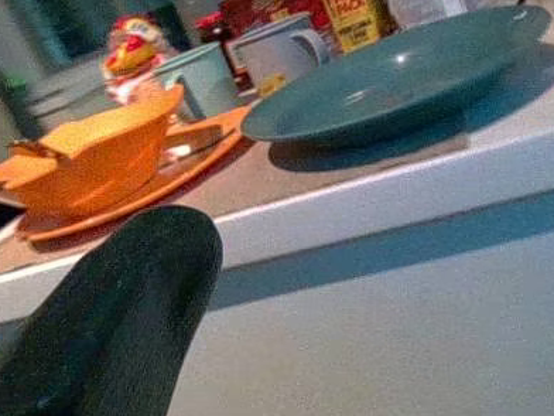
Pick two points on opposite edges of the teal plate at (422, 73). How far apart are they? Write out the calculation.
True size ≈ 19.7 cm
Opposite edges: (263, 139), (548, 22)
Size in pixels = sqrt((548 - 263)^2 + (139 - 22)^2) = 308 px
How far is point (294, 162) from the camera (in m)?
0.394
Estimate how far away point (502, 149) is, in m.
0.296
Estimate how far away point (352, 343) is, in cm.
39.5
